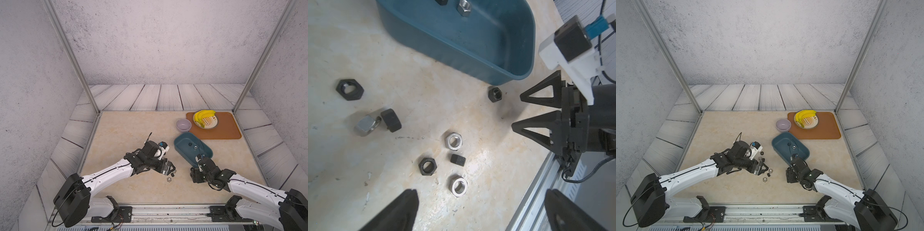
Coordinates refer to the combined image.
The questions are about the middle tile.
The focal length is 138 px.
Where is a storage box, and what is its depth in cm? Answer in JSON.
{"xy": [467, 54], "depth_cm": 17.5}
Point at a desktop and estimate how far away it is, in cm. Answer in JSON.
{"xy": [328, 47], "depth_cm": 15.7}
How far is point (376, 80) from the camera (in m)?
0.175
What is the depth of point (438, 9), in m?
0.232
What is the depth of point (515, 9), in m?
0.262
